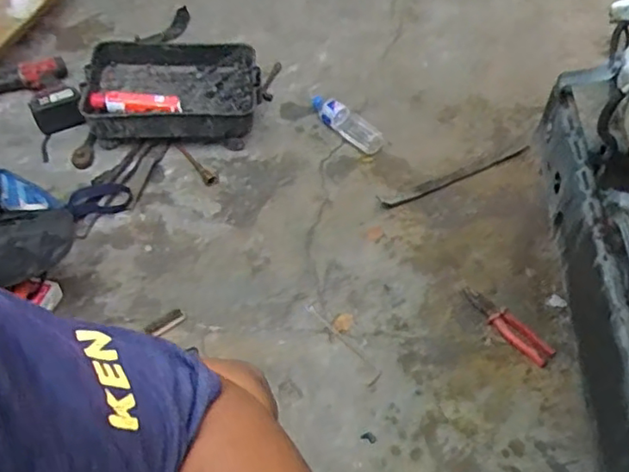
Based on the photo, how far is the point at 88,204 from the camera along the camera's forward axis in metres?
1.268

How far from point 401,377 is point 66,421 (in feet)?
2.746

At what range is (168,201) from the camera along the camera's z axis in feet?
4.269

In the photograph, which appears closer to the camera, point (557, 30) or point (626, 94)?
point (626, 94)

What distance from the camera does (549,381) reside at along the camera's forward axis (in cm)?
106.2

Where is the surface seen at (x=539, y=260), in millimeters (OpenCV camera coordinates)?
(460, 50, 1230)

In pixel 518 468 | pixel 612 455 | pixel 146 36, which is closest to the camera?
pixel 612 455

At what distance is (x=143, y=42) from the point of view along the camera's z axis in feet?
5.034

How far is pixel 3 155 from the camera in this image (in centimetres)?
135.1

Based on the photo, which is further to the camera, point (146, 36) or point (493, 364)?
point (146, 36)

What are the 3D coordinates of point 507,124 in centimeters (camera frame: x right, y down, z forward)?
(48.0, -27.7, 149.3)

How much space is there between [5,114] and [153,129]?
0.364 meters

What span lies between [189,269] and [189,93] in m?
0.532

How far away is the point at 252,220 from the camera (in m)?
1.284

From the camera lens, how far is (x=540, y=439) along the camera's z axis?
0.996m

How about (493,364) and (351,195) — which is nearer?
(493,364)

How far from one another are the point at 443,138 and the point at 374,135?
18.1 cm

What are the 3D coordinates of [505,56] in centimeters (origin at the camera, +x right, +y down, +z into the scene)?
(53.1, -50.0, 167.7)

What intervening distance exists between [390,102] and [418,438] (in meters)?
0.903

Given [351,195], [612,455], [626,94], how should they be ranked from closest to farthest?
[612,455]
[626,94]
[351,195]

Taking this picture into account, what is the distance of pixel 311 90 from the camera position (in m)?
1.584

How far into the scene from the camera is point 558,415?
1.024m

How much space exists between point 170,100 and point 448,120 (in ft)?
2.196
